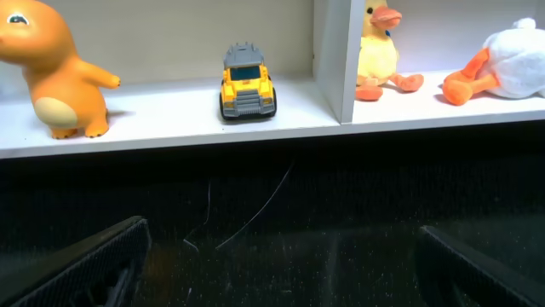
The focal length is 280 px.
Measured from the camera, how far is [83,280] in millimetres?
68

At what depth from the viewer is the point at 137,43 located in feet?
1.39

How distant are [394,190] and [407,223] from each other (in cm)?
5.4

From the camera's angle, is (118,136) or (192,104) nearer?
(118,136)

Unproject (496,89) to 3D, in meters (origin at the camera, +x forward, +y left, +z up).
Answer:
(0.316, -0.267, 0.075)

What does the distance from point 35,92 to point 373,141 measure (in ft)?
1.45

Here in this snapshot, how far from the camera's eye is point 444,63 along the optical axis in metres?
0.42

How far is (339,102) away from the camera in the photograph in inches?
11.87

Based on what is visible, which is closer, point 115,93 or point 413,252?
point 413,252

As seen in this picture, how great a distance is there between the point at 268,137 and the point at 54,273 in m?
0.25

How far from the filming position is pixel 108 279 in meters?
0.08

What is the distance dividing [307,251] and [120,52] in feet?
1.33

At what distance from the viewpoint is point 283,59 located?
446 mm

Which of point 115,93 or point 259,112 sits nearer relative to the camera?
point 259,112

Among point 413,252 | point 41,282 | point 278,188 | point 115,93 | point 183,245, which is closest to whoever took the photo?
point 41,282

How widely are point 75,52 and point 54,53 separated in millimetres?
24

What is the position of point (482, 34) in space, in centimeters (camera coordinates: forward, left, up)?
(40.2, -31.7, 17.6)

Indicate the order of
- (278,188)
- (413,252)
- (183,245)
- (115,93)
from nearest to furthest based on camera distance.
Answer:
(413,252)
(183,245)
(278,188)
(115,93)

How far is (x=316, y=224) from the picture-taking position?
0.31 meters

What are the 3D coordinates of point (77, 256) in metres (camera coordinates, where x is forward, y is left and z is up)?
(0.072, 0.050, -0.027)

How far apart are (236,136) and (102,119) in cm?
15.6

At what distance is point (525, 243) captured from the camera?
0.27 m

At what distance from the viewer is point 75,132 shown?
31.4cm
